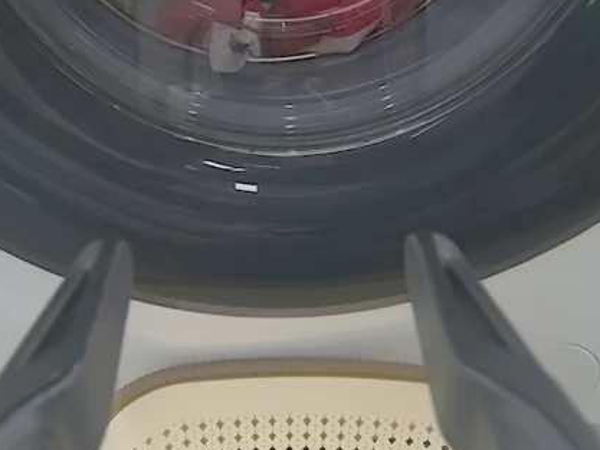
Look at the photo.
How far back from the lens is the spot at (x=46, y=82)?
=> 33.0 centimetres
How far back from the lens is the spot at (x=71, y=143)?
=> 33.5 centimetres
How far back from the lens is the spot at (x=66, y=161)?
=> 33.5 centimetres
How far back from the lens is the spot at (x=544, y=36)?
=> 33.4 centimetres
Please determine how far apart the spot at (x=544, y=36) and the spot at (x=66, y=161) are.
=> 23.7 centimetres
